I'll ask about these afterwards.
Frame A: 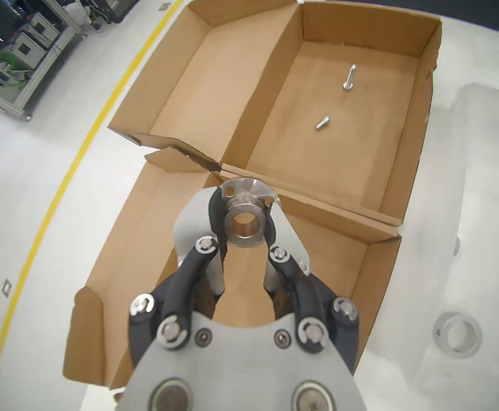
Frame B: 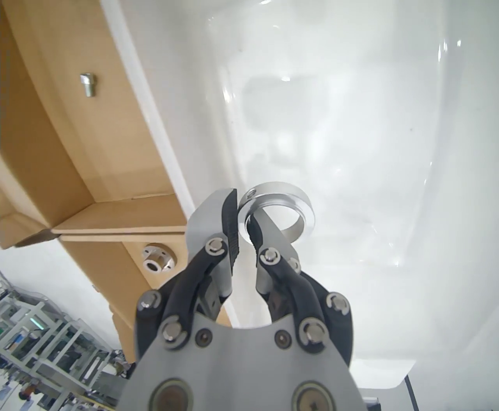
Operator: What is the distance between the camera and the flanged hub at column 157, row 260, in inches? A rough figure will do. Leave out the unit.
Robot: 11
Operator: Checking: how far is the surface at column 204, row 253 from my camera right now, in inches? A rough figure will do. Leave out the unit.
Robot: 3
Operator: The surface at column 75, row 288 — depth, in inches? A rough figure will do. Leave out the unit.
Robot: 81
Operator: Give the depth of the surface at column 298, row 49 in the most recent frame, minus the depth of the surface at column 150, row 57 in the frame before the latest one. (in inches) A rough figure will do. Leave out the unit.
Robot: -8
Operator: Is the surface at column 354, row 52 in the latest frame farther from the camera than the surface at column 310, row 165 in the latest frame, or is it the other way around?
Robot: surface at column 310, row 165 in the latest frame
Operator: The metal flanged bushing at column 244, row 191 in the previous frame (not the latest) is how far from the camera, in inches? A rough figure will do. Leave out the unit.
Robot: 5
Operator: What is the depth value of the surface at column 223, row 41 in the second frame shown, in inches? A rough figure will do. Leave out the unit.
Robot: 6
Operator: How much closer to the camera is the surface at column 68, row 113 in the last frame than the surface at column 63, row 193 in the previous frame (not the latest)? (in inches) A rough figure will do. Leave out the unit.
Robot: 46
